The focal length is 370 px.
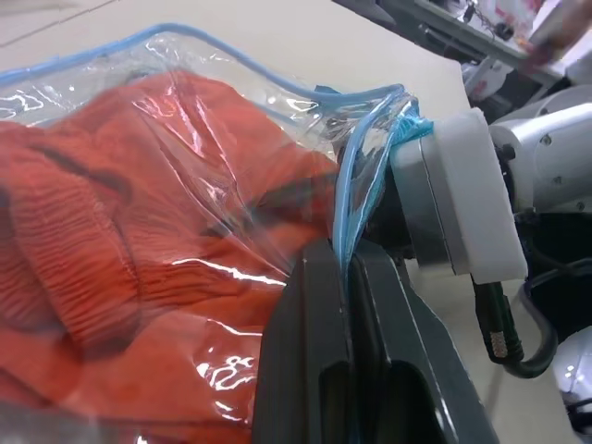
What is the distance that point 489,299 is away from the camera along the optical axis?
131 mm

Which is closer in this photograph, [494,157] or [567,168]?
[494,157]

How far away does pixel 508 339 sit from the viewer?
5.25 inches

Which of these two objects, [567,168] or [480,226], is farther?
[567,168]

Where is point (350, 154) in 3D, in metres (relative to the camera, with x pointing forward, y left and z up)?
(0.107, -0.016, 0.020)

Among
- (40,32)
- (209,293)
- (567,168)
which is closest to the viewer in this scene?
(209,293)

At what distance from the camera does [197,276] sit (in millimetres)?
101

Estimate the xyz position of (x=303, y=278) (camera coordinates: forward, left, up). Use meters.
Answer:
(0.070, -0.002, -0.011)

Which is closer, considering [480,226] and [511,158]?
[480,226]

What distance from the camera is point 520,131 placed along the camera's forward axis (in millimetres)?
163

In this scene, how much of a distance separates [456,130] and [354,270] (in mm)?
60

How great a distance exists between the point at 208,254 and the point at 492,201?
8.4cm

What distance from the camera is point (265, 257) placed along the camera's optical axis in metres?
0.110

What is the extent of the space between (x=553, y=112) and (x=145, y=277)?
0.190 m

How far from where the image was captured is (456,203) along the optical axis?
108 mm

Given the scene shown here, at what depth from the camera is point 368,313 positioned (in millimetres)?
65

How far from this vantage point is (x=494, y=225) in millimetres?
106

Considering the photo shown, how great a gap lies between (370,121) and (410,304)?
7.0cm

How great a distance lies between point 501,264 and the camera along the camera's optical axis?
10.7cm

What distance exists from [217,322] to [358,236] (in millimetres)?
42

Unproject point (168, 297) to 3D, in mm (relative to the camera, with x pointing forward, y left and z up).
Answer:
(97, 34, -20)

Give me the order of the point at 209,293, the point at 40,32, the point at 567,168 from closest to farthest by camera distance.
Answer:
the point at 209,293
the point at 567,168
the point at 40,32

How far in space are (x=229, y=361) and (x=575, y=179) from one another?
16.5 cm
